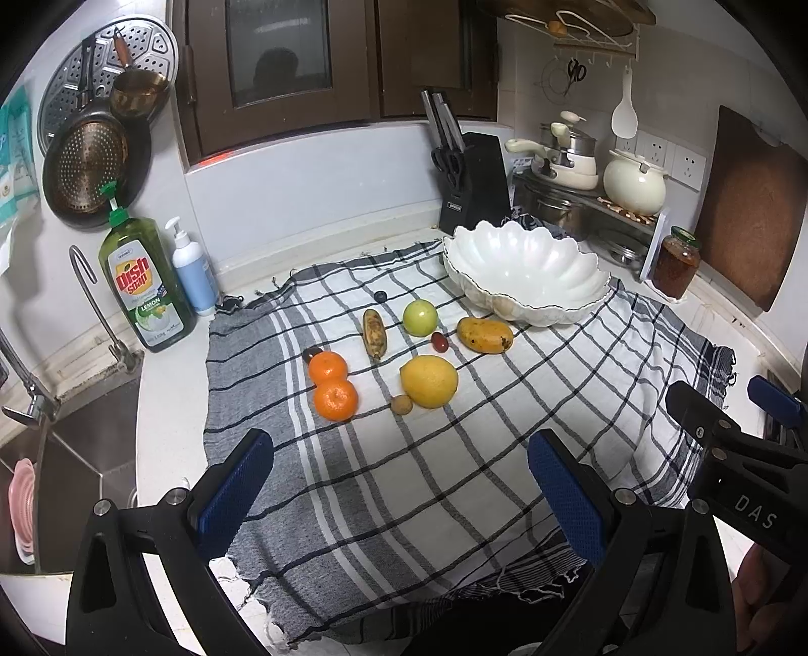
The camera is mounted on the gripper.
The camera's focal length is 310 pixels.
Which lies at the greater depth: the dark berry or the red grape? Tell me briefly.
The dark berry is deeper.

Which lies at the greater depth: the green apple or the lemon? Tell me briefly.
The green apple is deeper.

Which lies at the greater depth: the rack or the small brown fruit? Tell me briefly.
The rack is deeper.

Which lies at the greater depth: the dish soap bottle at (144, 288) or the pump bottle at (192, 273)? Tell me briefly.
The pump bottle is deeper.

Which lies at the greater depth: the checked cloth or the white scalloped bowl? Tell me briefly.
The white scalloped bowl is deeper.

